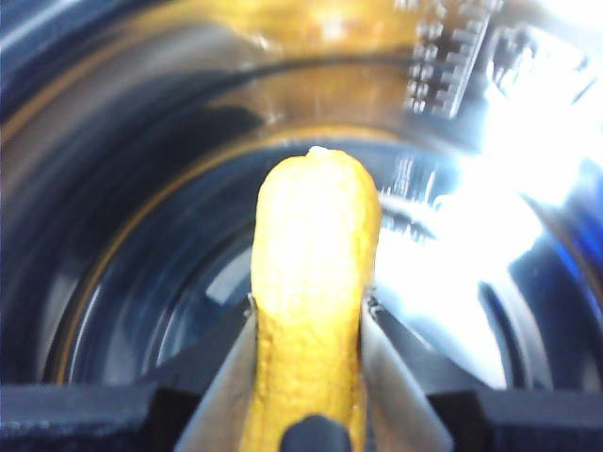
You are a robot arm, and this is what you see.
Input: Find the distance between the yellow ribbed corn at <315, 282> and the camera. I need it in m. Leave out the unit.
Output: 0.117
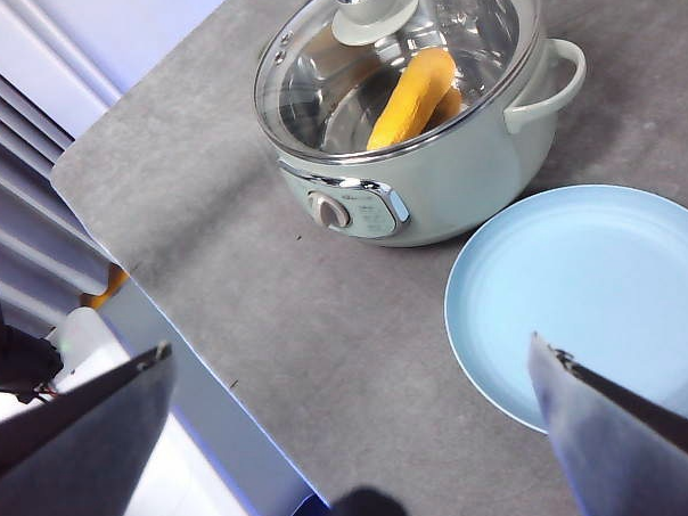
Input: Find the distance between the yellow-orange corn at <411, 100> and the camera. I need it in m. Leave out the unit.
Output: 0.443
